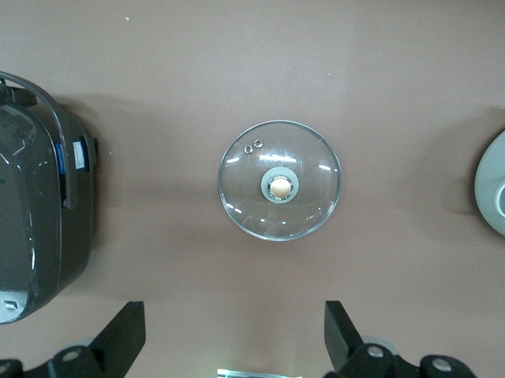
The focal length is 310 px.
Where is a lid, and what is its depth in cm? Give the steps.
Location: (279, 169)
Endpoints: (218, 180), (340, 180)
Span in pixels = 340 - 218 = 122 px
Real span ≈ 23.6 cm
Depth = focal length × real span / span in pixels = 310 × 23.6 / 122 = 60.0 cm
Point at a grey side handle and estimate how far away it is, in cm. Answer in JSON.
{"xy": [60, 117], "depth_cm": 45.0}
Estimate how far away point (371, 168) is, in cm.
59.0
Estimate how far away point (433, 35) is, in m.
0.540
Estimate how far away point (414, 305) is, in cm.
64.9
